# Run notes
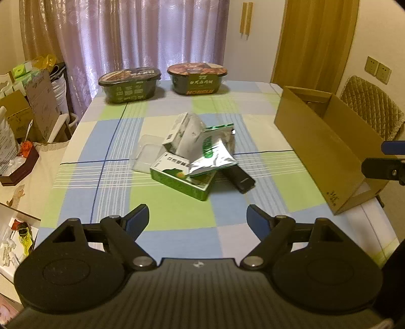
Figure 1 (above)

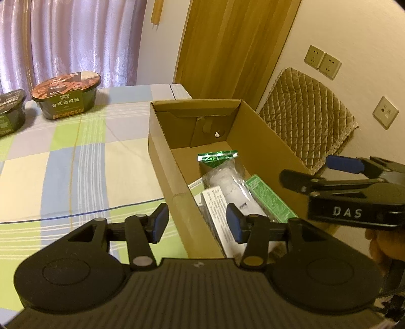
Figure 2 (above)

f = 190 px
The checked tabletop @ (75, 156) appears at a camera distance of 35.4cm.
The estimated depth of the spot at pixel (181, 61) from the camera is 61.8cm.
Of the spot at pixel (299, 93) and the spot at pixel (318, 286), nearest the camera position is the spot at pixel (318, 286).
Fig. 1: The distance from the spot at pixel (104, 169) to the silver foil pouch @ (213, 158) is 23.6cm.
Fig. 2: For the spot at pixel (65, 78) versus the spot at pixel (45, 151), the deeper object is the spot at pixel (65, 78).
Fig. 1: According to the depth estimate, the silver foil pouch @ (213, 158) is 31.4cm from the camera.
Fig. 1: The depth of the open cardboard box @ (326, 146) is 32.7cm.
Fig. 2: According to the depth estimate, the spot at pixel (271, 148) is 36.1cm from the camera.
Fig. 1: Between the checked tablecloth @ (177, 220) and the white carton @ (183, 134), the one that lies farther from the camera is the white carton.
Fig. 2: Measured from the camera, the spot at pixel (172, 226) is 31.1cm away.
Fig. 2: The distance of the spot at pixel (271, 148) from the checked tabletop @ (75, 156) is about 41.6cm.
